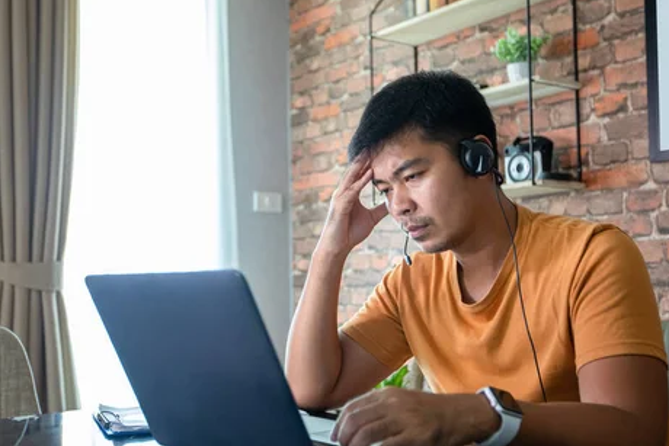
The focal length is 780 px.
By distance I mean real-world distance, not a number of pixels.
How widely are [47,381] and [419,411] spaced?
2.34 metres

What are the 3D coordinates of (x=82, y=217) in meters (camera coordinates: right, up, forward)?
(-1.03, 0.02, 3.15)

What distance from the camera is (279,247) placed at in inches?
148

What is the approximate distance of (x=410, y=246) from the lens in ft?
10.2

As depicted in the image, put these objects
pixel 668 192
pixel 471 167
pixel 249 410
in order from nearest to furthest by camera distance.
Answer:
pixel 249 410 < pixel 471 167 < pixel 668 192

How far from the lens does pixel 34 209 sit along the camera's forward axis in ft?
9.51

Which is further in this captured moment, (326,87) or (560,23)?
(326,87)

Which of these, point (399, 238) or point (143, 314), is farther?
point (399, 238)

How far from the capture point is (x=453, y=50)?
3.05 metres

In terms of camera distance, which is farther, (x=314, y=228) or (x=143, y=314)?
(x=314, y=228)

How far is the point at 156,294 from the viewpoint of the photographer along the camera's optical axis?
0.90 metres

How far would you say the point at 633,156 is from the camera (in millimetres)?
2423

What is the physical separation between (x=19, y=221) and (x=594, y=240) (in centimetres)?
225

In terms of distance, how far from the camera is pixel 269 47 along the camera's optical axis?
3796mm

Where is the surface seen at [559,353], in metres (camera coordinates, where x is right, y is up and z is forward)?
(0.36, -0.21, 1.26)

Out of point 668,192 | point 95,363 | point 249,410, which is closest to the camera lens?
point 249,410

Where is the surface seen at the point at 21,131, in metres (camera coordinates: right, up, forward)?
(-1.17, 0.34, 2.86)

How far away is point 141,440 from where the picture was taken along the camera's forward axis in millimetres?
1137

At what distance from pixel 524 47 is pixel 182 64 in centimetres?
158

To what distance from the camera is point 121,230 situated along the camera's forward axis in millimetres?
3240

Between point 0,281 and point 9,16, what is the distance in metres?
1.00

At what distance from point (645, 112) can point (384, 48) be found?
1268 mm

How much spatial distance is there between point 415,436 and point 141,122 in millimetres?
2740
